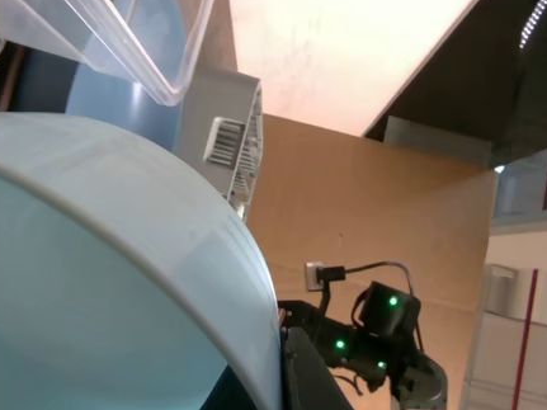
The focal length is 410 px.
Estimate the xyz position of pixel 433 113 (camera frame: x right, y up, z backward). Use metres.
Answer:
(0.463, 0.265, -1.192)

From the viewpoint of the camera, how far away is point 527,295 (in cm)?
293.1

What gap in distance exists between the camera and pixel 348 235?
1171mm

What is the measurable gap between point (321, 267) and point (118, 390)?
1.488 ft

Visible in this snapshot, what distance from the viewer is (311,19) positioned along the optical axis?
2.255 ft

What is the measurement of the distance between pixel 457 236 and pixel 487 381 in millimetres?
2526

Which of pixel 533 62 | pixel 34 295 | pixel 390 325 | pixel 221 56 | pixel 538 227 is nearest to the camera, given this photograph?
pixel 34 295

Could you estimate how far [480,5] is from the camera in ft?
2.072

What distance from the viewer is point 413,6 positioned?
61.0cm

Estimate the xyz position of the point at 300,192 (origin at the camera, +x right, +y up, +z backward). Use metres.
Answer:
(0.076, 0.036, -1.172)

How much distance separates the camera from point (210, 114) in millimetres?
519

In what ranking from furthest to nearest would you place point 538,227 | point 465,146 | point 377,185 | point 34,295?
point 538,227
point 465,146
point 377,185
point 34,295

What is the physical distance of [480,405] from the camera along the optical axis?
122.90 inches

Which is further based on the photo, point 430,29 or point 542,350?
point 542,350

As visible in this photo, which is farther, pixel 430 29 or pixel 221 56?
pixel 221 56

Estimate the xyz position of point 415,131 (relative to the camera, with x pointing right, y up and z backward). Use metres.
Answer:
(0.437, 0.227, -1.266)

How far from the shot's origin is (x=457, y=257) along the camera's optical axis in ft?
3.896

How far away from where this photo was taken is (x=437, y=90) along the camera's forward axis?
1079 millimetres

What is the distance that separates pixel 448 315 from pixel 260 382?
1.245 meters

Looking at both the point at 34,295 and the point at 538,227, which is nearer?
the point at 34,295

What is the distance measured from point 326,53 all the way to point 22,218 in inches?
29.65

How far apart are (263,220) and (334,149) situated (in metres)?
0.290

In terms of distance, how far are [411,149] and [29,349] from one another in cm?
121.3
